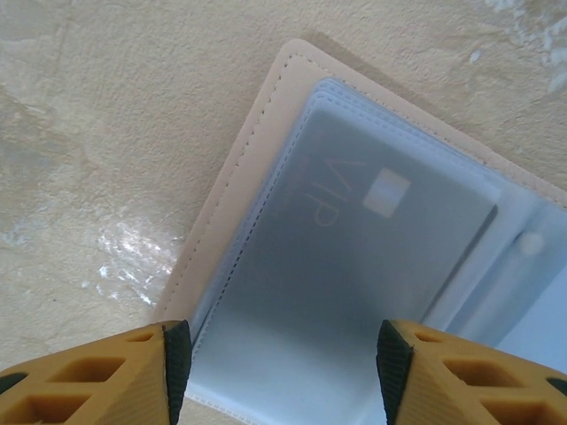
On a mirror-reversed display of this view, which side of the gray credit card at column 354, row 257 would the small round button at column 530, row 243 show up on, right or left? left
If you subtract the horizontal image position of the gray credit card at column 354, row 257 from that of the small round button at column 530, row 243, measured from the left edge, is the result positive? yes
